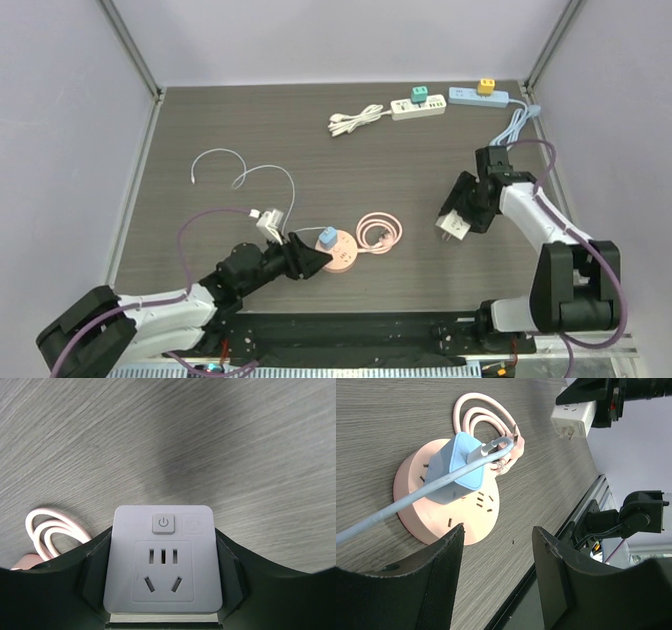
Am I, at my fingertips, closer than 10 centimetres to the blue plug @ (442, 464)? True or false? True.
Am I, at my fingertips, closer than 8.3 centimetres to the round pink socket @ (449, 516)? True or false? True.
